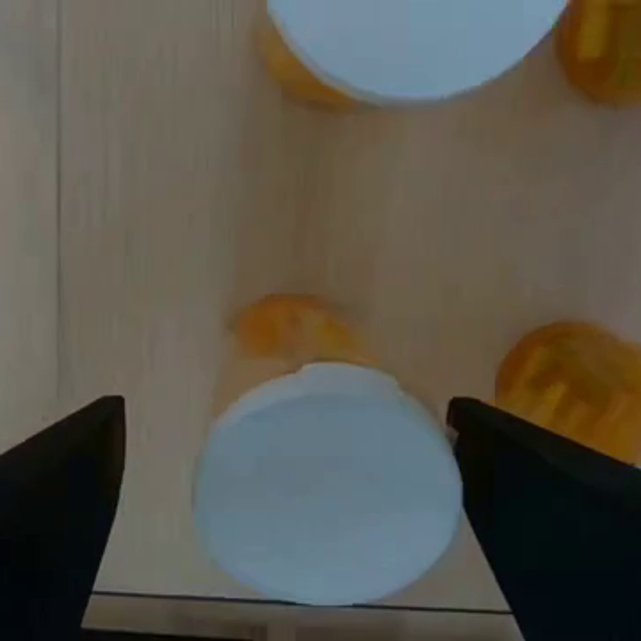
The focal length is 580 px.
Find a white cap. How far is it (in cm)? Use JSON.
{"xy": [328, 483], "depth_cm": 9.0}
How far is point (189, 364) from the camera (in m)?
0.167
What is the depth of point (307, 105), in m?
0.149
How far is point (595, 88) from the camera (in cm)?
14.4
